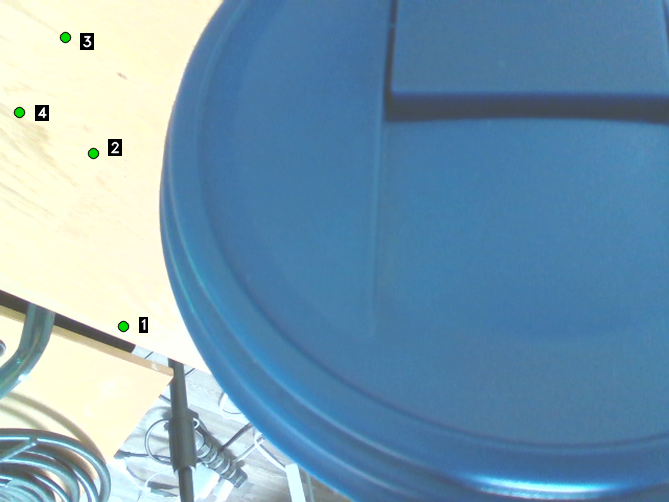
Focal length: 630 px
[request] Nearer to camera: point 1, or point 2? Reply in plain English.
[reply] Closer: point 2
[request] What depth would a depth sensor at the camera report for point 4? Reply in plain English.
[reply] Somewhere near 32.2 cm.
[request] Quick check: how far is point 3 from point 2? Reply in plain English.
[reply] I'd say 6.2 cm.
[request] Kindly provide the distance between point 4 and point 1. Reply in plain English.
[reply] 15.1 cm or so.
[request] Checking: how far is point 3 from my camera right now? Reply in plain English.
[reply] 30.7 cm.
